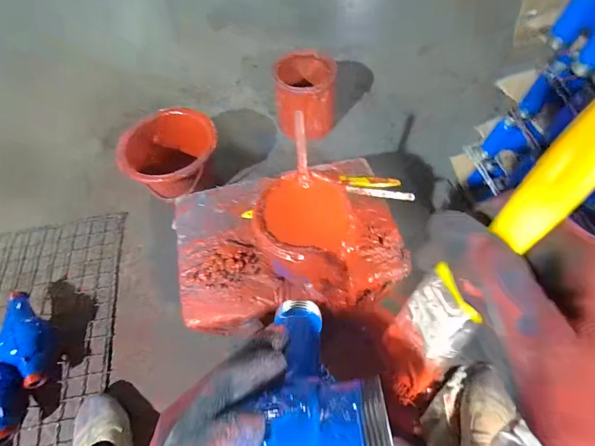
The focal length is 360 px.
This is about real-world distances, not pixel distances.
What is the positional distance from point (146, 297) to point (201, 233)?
288mm

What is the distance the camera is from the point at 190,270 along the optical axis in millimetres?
619

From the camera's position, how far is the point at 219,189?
726 millimetres

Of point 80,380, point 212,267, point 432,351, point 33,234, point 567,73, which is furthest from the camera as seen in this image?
point 33,234

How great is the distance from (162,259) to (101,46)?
819 mm

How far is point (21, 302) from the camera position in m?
0.769

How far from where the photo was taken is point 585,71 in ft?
1.407

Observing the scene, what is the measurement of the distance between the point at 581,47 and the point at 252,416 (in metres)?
0.559

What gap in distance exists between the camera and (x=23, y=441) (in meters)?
0.670

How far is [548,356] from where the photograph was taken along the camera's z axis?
4.96 inches

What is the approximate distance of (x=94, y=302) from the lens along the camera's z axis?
0.813 meters

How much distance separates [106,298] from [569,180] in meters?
0.893

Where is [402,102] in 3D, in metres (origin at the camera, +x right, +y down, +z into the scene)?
(0.340, -0.391, 1.134)

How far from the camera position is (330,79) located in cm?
93.0

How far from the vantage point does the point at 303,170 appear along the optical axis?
1.782ft

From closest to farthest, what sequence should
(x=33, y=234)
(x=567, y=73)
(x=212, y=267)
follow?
(x=567, y=73) < (x=212, y=267) < (x=33, y=234)

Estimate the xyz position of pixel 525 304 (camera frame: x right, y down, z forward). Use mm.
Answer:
(85, 30, 128)

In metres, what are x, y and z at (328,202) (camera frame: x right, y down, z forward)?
(0.046, -0.031, 0.522)

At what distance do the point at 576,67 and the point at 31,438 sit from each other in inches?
41.57

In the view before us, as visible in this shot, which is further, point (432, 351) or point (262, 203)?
point (262, 203)

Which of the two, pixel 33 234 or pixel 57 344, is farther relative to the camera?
pixel 33 234

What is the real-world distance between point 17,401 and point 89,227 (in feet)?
1.370

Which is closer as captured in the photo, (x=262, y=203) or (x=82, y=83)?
(x=262, y=203)
